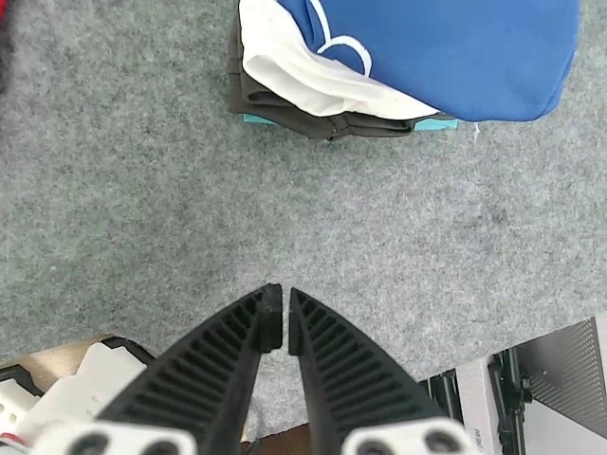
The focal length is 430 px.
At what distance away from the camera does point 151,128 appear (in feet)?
0.762

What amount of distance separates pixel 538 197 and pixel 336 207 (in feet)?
0.519

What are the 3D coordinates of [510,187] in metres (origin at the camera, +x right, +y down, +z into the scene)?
(0.142, -0.029, 0.307)

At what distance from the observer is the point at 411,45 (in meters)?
0.188

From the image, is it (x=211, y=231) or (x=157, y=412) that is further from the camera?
(x=211, y=231)

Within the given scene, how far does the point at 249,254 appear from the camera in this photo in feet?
0.841

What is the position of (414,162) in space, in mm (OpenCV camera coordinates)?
(67, -43, 282)

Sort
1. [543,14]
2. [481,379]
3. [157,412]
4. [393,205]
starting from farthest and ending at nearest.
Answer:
1. [481,379]
2. [393,205]
3. [543,14]
4. [157,412]

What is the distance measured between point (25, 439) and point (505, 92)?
0.271m

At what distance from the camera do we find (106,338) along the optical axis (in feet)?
0.777

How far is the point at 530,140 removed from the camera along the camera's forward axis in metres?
0.307

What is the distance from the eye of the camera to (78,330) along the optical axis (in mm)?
233

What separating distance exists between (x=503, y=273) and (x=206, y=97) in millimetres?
238

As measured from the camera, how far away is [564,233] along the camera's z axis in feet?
1.074

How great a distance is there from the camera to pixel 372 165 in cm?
27.3

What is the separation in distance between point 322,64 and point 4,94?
158 millimetres

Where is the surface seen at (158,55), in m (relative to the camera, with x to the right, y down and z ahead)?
(-0.082, -0.092, 0.229)

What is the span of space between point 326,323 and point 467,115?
13.9 cm

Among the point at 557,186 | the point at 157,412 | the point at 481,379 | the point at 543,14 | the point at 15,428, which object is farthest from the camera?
the point at 481,379

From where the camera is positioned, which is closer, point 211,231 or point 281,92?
point 281,92

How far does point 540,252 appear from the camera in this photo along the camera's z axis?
0.322 metres

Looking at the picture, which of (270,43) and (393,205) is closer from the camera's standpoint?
(270,43)

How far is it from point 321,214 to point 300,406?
12.5 cm
